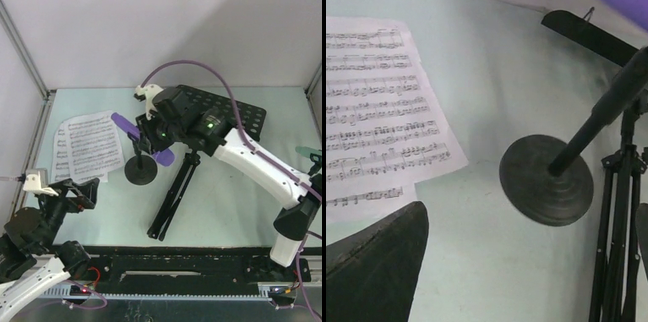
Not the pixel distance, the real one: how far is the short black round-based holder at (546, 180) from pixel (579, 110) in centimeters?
It's about 28.3 centimetres.
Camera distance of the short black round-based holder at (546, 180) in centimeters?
It's 37.9 centimetres away.
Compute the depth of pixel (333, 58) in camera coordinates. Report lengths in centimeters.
52.4 centimetres from the camera.
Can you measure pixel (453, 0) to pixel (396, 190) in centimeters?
roughly 41.4 centimetres
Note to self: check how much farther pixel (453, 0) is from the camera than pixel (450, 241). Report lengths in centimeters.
Pixel (453, 0) is farther by 26.2 centimetres.
